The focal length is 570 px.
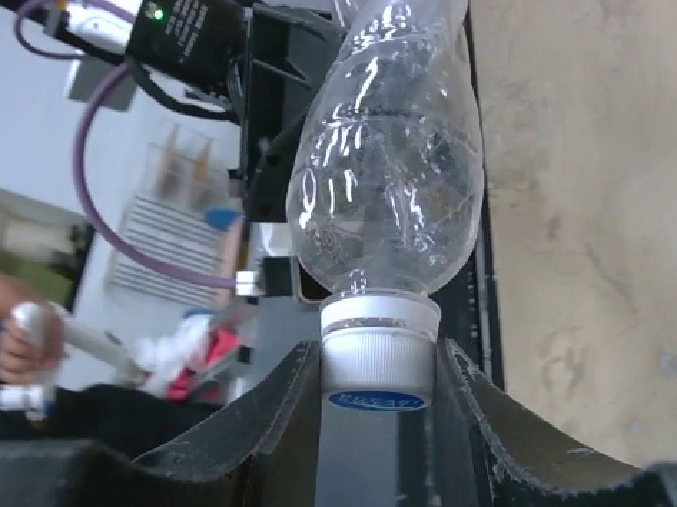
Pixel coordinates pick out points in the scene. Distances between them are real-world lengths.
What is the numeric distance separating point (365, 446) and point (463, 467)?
538mm

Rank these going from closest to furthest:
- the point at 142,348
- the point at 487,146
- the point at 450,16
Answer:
the point at 450,16
the point at 487,146
the point at 142,348

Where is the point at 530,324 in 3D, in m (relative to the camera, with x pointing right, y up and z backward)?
(0.162, -0.060, -0.464)

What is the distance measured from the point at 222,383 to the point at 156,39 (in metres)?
0.78

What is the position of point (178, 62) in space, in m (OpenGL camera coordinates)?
(-0.088, 0.106, -0.326)

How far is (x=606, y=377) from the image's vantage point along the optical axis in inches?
15.20

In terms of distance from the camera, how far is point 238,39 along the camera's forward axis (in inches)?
13.07

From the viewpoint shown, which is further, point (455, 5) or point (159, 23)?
point (159, 23)

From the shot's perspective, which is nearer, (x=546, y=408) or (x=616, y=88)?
(x=546, y=408)

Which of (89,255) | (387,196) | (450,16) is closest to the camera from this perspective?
(387,196)

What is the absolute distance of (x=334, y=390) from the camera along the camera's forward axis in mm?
137

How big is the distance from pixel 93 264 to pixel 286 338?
1.35 m

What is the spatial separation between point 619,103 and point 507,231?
0.473ft

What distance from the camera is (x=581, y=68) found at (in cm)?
50.7

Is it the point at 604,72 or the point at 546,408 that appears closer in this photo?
the point at 546,408

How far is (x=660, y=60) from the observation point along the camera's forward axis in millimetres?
432

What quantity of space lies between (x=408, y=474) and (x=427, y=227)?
1.428 ft

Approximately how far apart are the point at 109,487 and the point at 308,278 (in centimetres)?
28.1

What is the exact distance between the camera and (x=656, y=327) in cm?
36.6

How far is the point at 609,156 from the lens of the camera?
1.470 ft

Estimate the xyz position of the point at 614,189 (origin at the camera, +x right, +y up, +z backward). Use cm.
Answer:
(21.9, 5.1, -43.2)

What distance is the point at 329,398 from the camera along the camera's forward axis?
141 millimetres

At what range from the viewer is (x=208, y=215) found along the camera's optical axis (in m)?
2.46
